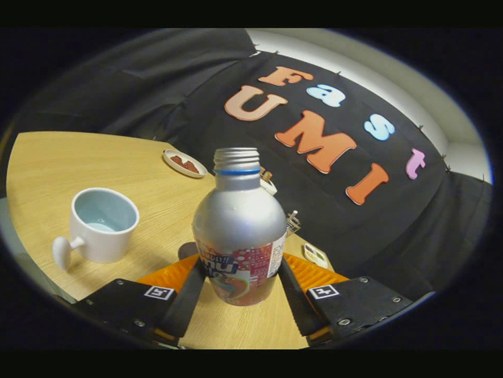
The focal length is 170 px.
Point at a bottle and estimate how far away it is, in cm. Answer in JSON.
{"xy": [239, 226], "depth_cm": 9.6}
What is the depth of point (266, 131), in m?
0.916
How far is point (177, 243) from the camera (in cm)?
31.1
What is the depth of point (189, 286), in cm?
9.1
